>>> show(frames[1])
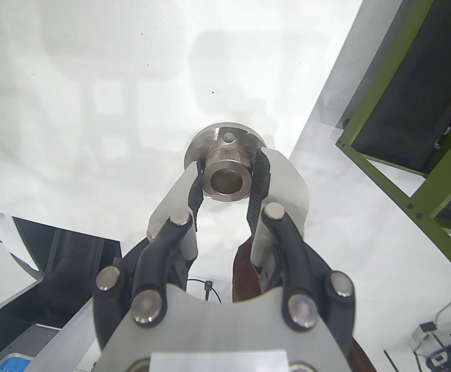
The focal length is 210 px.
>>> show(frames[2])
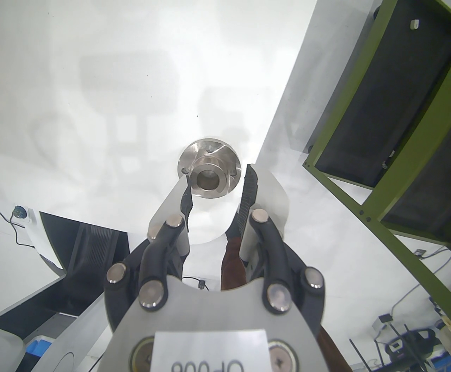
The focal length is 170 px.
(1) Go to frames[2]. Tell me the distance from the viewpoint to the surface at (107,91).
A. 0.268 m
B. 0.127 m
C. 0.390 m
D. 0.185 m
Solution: B
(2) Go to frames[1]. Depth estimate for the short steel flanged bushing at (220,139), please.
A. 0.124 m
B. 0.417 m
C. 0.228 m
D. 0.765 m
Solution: A
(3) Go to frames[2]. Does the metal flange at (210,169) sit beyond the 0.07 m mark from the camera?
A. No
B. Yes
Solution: B
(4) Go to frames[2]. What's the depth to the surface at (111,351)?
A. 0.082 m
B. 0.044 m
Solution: B
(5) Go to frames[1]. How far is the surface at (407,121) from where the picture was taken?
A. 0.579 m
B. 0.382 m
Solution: A
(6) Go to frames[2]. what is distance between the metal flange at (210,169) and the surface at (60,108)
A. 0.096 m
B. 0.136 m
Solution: B
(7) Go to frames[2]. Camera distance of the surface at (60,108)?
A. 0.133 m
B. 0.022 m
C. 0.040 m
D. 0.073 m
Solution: A
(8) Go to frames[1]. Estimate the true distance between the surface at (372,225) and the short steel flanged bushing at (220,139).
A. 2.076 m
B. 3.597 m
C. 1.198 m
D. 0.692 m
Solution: C
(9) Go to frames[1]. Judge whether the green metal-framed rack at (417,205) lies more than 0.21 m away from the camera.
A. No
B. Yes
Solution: B
